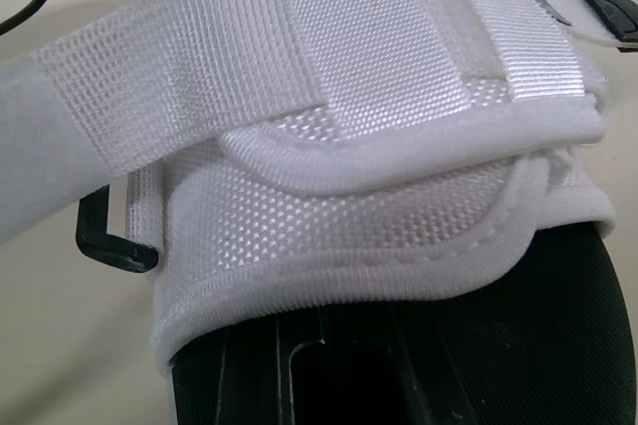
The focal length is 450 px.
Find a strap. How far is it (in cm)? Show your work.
Position in the image: (202, 59)
Edge pixels: (43, 48), (109, 180)
Size in pixels = √((109 − 43)² + (180 − 48)²) = 148 px
Physical size ≈ 2.4 cm
Depth = focal length × physical size / size in pixels = 450 × 2.4 / 148 = 7.3 cm
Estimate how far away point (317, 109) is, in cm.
6.5
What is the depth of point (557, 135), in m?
0.064
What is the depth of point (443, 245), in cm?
5.9
